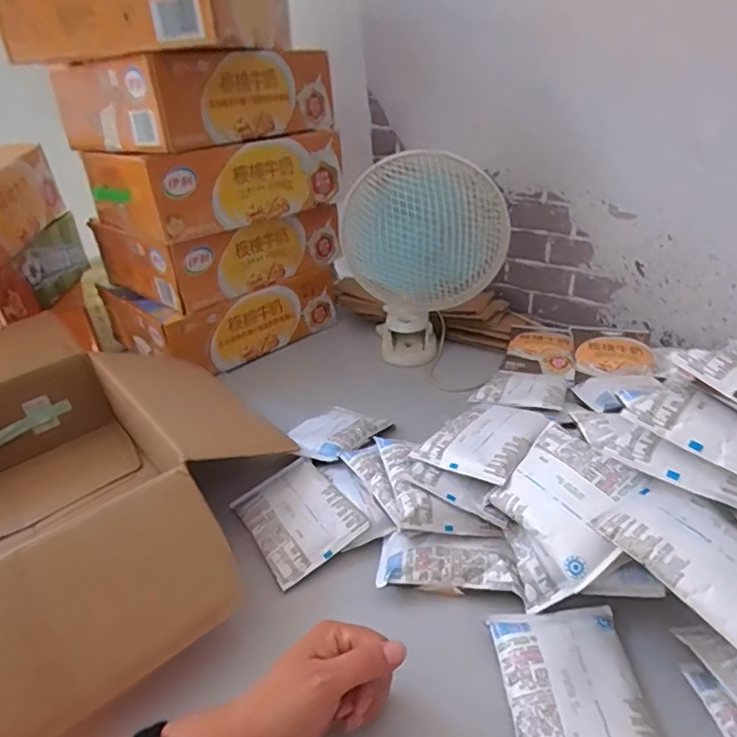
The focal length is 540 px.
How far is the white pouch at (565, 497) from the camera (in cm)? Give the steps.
Edges: (512, 472), (625, 562)
Real span ≈ 11.7 cm
Span in the image = sqrt((625 - 512)^2 + (562 - 472)^2) = 144 px
Distance from the camera = focal length * real span / span in the image = 540 * 11.7 / 144 = 43.9 cm
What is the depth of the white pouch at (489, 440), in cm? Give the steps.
Edges: (411, 455), (550, 421)
Real span ≈ 13.9 cm
Span in the image = sqrt((550 - 411)^2 + (455 - 421)^2) = 143 px
Distance from the camera = focal length * real span / span in the image = 540 * 13.9 / 143 = 52.5 cm
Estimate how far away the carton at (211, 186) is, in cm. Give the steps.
Edges: (92, 199), (341, 176)
Real span ≈ 38.0 cm
Span in the image = sqrt((341 - 92)^2 + (199 - 176)^2) = 250 px
Distance from the camera = focal length * real span / span in the image = 540 * 38.0 / 250 = 82.1 cm
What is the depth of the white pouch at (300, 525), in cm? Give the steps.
Edges: (274, 579), (365, 516)
Real span ≈ 11.2 cm
Span in the image = sqrt((365 - 274)^2 + (579 - 516)^2) = 111 px
Distance from the camera = focal length * real span / span in the image = 540 * 11.2 / 111 = 54.5 cm
